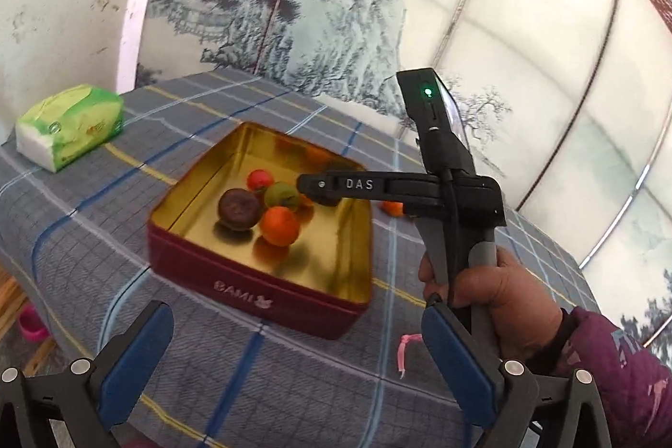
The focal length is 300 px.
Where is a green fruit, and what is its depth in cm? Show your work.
Location: (280, 194)
Edges: (265, 193), (300, 198)
Apparent span = sqrt((300 - 265)^2 + (198 - 193)^2) = 35 px
Real span: about 3.7 cm
Distance from the camera = focal length * real span / apparent span = 300 * 3.7 / 35 = 31.7 cm
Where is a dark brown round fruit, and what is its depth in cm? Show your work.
Location: (240, 209)
Edges: (219, 200), (259, 220)
Apparent span = sqrt((259 - 219)^2 + (220 - 200)^2) = 45 px
Real span: about 4.3 cm
Distance from the camera = focal length * real span / apparent span = 300 * 4.3 / 45 = 28.7 cm
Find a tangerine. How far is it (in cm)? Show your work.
Location: (280, 226)
Edges: (263, 215), (297, 238)
Apparent span = sqrt((297 - 263)^2 + (238 - 215)^2) = 41 px
Real span: about 3.8 cm
Distance from the camera = focal length * real span / apparent span = 300 * 3.8 / 41 = 27.8 cm
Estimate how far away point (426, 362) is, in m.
0.230
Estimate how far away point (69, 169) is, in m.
0.262
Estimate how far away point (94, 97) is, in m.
0.286
